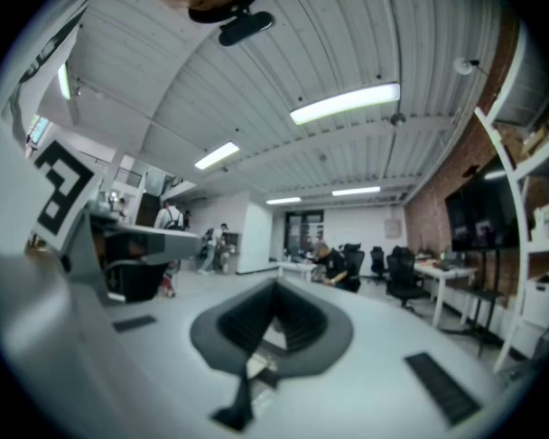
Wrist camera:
the point at (236,127) depth (feet):
6.5
the point at (378,292) depth (feet):
8.3
the point at (229,135) depth (feet):
7.1
the point at (234,150) depth (feet):
6.4
the point at (252,276) depth (feet):
13.1
the point at (373,247) depth (feet):
12.5
est. distance the point at (378,292) to the point at (234,150) (feet):
13.9
